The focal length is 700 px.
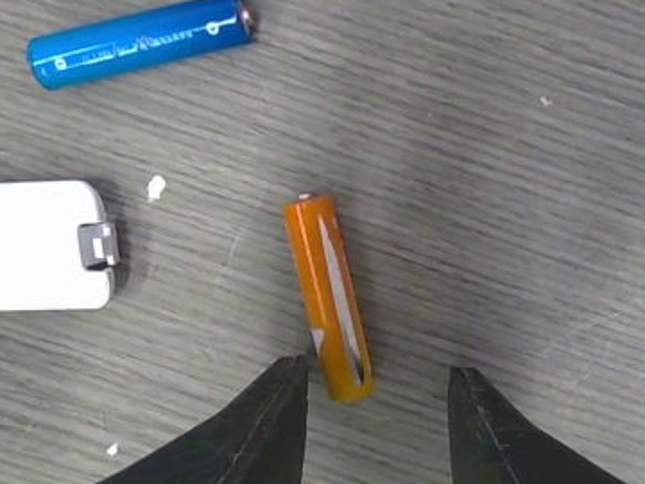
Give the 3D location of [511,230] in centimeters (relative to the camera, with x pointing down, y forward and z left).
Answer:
(-0.2, 14.1, -3.9)

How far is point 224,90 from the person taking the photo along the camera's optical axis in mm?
146

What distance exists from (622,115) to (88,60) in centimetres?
10.3

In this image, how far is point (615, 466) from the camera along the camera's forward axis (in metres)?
0.145

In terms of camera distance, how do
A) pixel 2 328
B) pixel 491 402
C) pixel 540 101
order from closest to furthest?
pixel 491 402 < pixel 540 101 < pixel 2 328

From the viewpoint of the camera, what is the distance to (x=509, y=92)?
137mm

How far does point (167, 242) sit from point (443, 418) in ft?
0.231

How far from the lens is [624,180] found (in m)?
0.136

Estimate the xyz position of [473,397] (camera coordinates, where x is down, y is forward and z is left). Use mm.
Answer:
(27, 118, -26)

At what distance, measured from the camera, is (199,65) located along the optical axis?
0.146 metres

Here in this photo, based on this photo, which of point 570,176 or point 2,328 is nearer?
point 570,176

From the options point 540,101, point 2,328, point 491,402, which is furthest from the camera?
point 2,328

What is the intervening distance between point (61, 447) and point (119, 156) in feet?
0.226

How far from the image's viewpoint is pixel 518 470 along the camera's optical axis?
0.279ft

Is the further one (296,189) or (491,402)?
(296,189)

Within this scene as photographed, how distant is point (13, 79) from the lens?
15.3 centimetres

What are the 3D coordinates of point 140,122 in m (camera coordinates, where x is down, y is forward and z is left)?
(-0.024, 0.150, 0.037)

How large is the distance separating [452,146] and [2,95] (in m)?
0.094

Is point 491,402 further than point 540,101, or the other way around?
point 540,101

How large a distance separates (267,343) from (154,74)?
2.36 inches

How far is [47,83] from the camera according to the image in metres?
0.143

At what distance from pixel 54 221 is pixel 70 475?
6.1cm

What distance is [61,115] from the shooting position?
0.153 m
